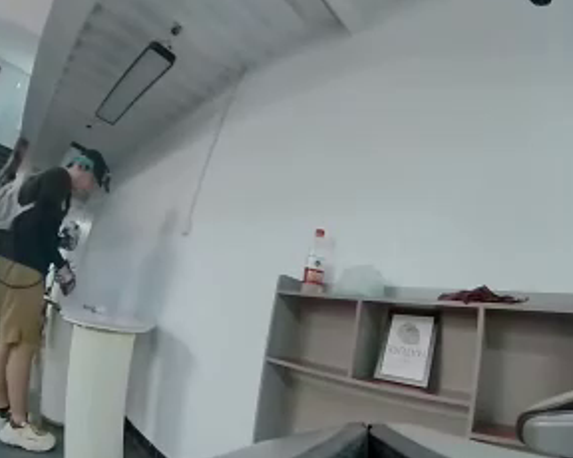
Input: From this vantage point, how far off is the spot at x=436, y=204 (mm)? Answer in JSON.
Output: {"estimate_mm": 820}
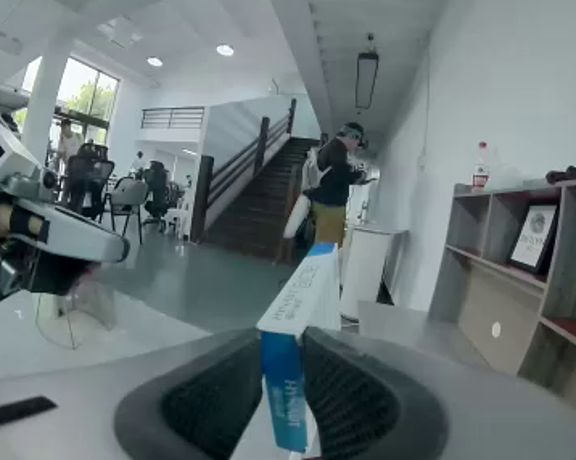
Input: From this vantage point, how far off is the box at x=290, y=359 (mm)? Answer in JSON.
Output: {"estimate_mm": 105}
